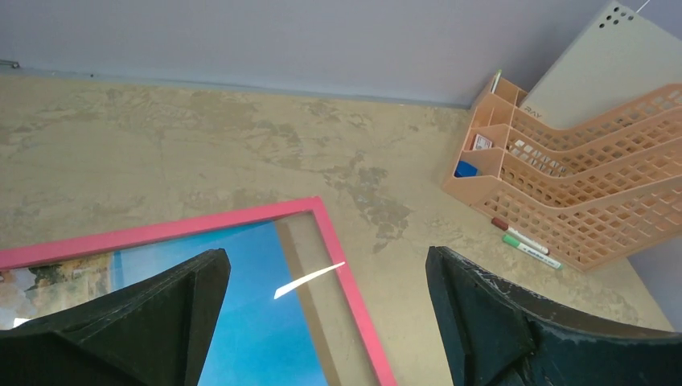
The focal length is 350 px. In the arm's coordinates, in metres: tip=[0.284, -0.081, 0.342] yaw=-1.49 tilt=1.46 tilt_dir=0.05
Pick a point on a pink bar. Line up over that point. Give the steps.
Pink bar: at (43, 253)
Where the gripper would land: (255, 374)
Error right in the image: about -0.259 m
Error up in the image: about 0.113 m
Image right, in the arm's axes = (cos(yaw), sin(yaw)) = (cos(-1.49), sin(-1.49)) = (0.081, -0.997)
Image up, in the arm's axes = (-sin(yaw), cos(yaw)) = (0.997, 0.081)
Move = error right * image right + error up * image up = -0.259 * (0.081, -0.997) + 0.113 * (0.997, 0.081) = (0.092, 0.267) m
Goal = tip + move = (0.284, -0.081) + (0.092, 0.267) = (0.376, 0.186) m
Length of the move = sqrt(0.092^2 + 0.267^2) = 0.282 m
Lined up before the move (within 0.02 m)? 0.282 >= 0.02, so no
